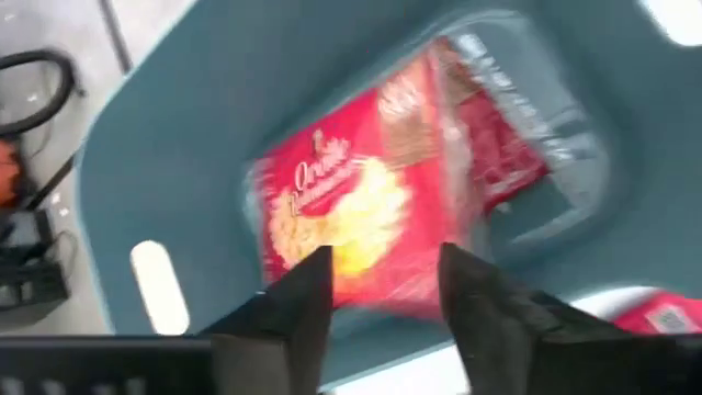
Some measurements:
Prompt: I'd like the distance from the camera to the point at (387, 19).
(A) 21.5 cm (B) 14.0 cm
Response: (A)

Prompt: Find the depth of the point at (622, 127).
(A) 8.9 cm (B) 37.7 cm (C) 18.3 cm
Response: (C)

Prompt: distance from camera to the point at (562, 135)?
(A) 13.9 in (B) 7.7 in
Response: (B)

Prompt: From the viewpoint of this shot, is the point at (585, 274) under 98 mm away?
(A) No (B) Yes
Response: (A)

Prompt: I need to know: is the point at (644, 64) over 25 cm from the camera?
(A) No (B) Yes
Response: (A)

